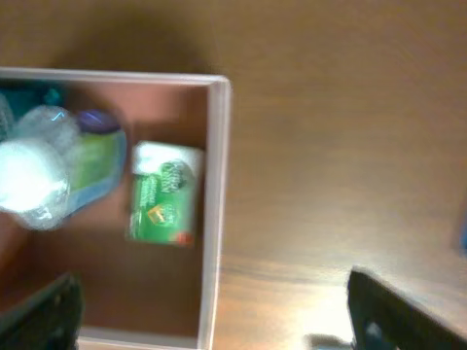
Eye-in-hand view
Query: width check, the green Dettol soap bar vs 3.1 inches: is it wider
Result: no
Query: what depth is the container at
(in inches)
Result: 12.2
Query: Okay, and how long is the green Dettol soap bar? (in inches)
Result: 3.3
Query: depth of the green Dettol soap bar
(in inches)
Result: 10.4
